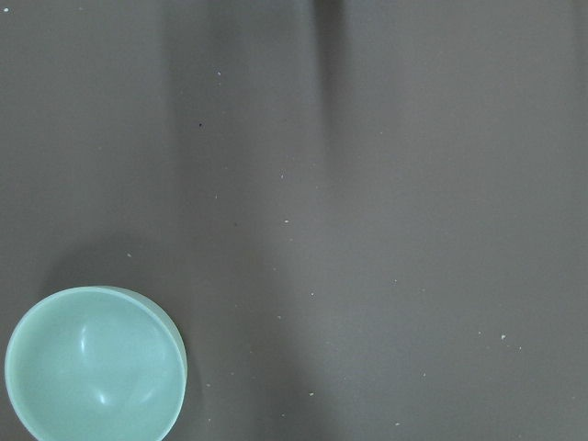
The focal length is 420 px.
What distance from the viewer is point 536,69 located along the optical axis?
331 mm

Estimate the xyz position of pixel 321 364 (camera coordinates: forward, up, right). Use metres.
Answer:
(0.358, -0.122, 0.022)

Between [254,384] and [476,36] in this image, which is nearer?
[476,36]

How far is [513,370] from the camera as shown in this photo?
0.35 metres

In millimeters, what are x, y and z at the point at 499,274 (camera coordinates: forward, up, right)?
(346, -45, 166)

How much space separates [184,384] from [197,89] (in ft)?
0.74

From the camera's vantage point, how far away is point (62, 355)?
1.132ft

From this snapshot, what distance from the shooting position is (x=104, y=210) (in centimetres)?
35.4

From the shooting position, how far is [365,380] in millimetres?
358

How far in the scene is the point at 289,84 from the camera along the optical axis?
33.9cm

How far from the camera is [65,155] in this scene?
0.35 meters

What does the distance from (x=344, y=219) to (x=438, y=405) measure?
0.18 meters

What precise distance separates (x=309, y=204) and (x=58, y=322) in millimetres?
217

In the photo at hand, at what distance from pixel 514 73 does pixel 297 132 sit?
17.6 cm

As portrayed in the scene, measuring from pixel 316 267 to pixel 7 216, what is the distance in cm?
26.3

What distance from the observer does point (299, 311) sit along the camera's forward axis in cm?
35.5

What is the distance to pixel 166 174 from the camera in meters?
0.35

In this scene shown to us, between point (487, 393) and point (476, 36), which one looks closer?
point (476, 36)

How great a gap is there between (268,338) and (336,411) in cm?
8.5

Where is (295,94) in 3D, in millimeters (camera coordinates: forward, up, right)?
(340, 100, 0)
